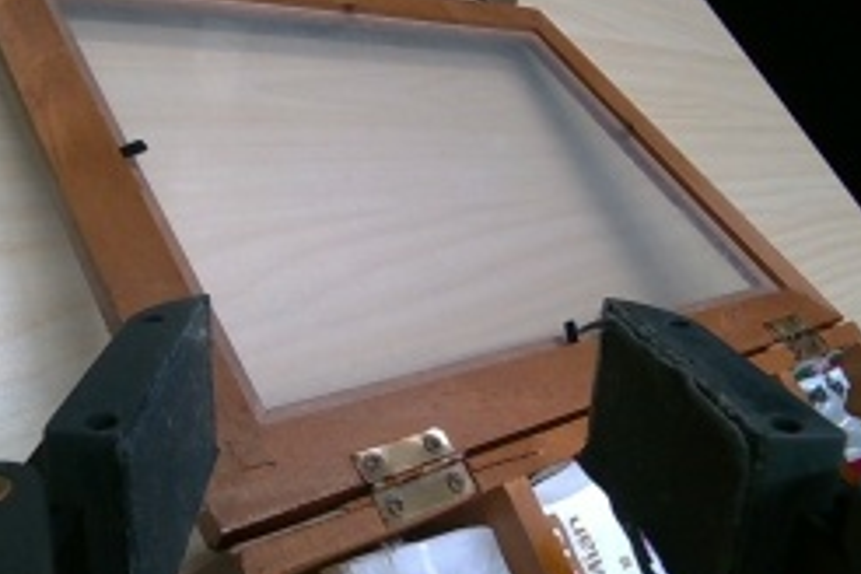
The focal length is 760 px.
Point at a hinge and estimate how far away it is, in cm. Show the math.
Position in the image: (414, 477)
Edge pixels: (400, 441), (432, 511)
Apparent size = sqrt((432 - 400)^2 + (511 - 441)^2) = 77 px
True size: about 1.5 cm
Distance = focal length * true size / apparent size = 760 * 1.5 / 77 = 14.8 cm
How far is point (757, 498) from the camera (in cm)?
7.2
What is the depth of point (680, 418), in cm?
8.3
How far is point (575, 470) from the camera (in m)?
0.184
